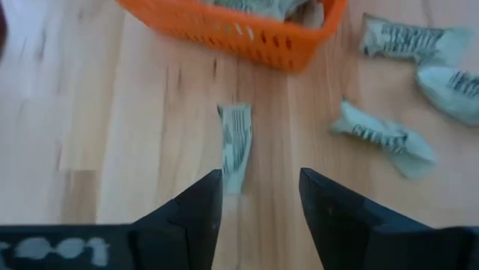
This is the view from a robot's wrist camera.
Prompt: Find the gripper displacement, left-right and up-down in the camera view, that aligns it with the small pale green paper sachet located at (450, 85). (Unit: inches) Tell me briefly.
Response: The offset is 3.9 inches right and 1.5 inches up.

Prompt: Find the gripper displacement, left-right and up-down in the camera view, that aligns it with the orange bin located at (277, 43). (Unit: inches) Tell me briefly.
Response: The offset is 0.3 inches right and 2.3 inches up.

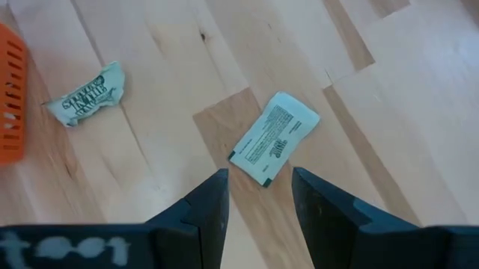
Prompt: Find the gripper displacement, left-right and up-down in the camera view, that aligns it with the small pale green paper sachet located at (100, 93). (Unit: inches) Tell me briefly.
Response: The offset is 4.3 inches left and 1.0 inches up.

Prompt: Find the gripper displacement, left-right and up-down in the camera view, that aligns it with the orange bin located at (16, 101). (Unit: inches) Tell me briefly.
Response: The offset is 6.6 inches left and 0.9 inches up.

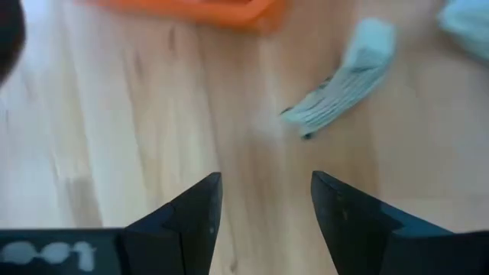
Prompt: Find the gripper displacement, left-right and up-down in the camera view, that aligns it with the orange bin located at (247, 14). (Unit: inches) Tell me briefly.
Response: The offset is 0.4 inches left and 2.5 inches up.

